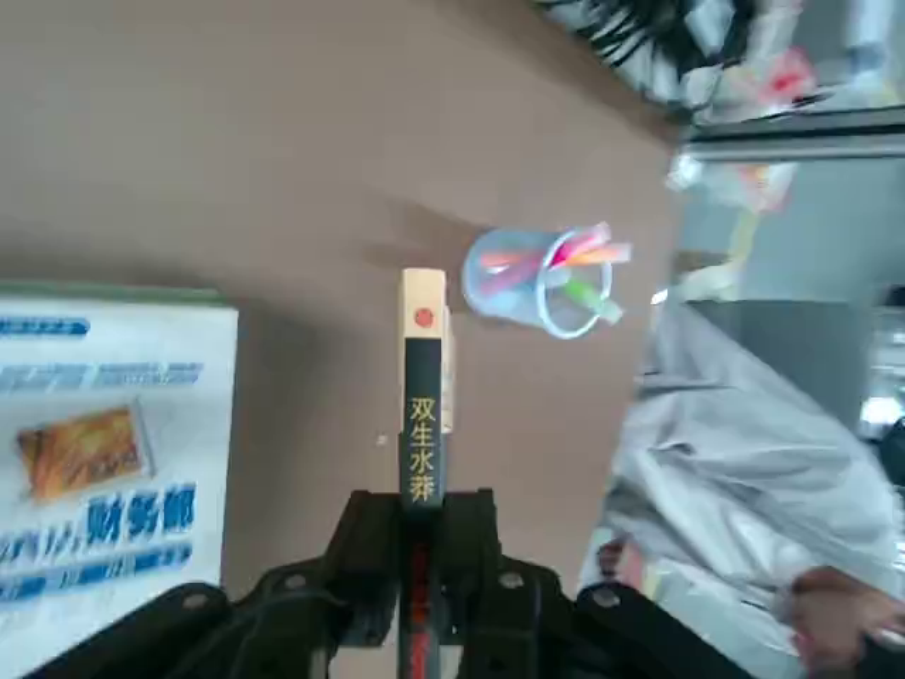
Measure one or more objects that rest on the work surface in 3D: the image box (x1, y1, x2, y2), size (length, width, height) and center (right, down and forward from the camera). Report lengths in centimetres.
- clear plastic cup: [462, 224, 612, 340]; [9.1, 8.6, 10.4]; [7.1, -5.6, 48.6] cm

